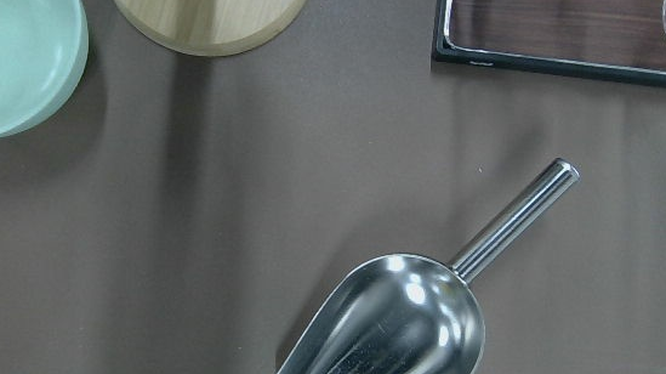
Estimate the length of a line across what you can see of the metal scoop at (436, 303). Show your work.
Actual span ~ 8.1 cm
Opposite edges: (404, 254), (477, 364)
Apparent span = sqrt((477 - 404)**2 + (364 - 254)**2) = 132 px
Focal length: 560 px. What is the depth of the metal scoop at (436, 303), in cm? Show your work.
Depth = focal length * actual span / apparent span = 560 * 8.1 / 132 = 34.4 cm
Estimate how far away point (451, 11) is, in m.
0.39
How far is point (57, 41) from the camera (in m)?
0.37
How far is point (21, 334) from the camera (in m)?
0.37
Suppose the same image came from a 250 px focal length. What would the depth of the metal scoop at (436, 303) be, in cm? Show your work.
Depth = focal length * actual span / apparent span = 250 * 8.1 / 132 = 15.3 cm
